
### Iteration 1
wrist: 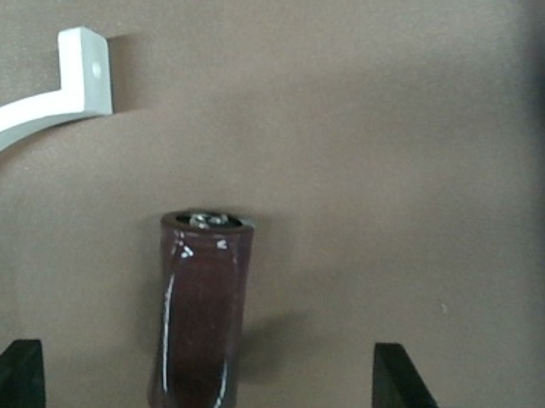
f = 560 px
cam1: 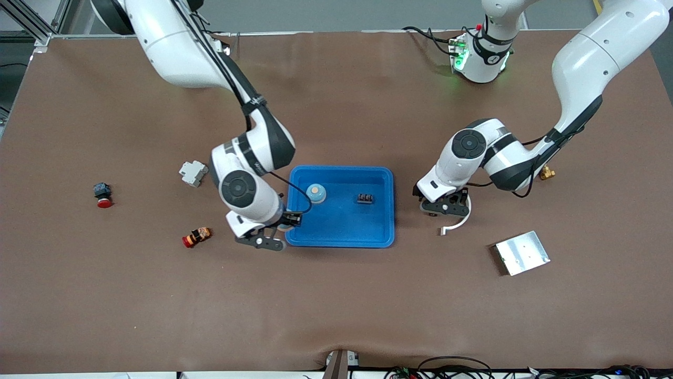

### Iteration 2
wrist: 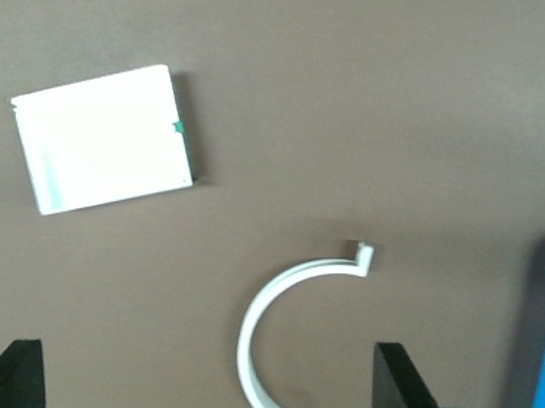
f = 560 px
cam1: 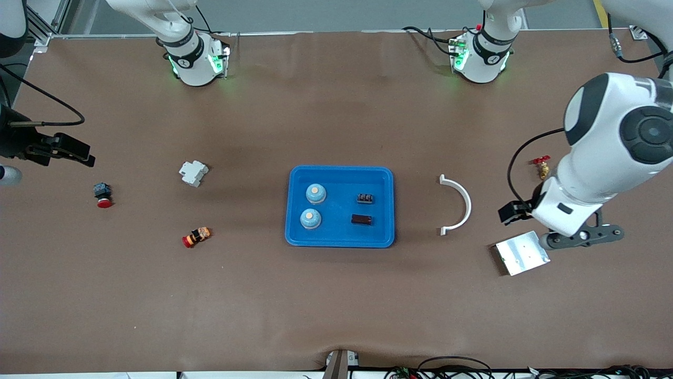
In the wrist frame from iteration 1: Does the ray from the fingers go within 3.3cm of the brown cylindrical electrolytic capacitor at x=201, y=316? Yes.
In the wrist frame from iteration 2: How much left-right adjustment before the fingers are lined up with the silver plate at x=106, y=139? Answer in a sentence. With respect to the gripper tips, the lateral displacement of the silver plate at x=106, y=139 is 10.0cm to the left.
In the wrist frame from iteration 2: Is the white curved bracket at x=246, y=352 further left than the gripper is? No.
